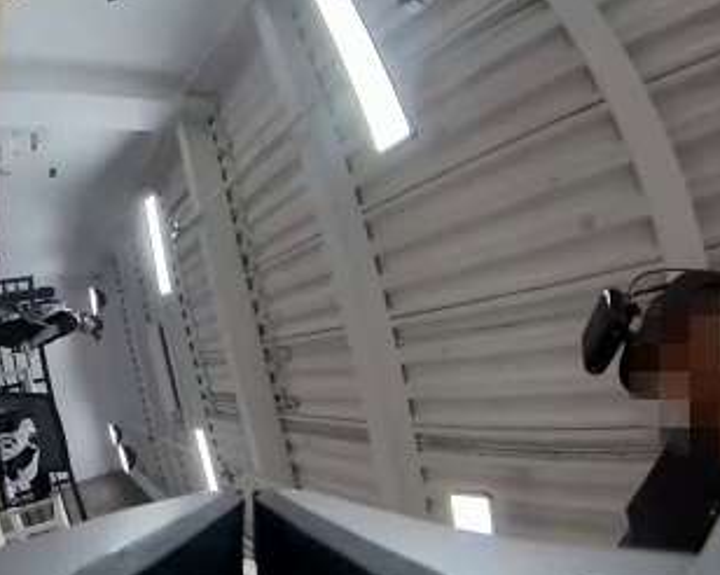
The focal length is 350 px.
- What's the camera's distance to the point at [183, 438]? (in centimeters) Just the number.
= 377
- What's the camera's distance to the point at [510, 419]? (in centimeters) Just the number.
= 193
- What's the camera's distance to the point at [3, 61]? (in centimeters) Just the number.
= 167
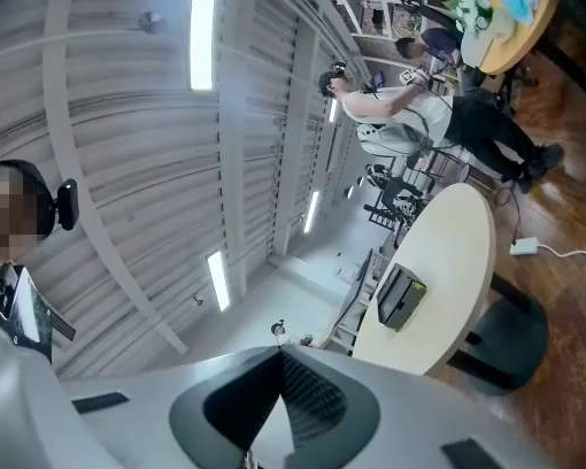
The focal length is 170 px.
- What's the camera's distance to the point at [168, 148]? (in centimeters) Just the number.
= 143
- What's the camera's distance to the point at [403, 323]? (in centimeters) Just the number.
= 50
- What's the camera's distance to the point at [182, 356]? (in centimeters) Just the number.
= 219
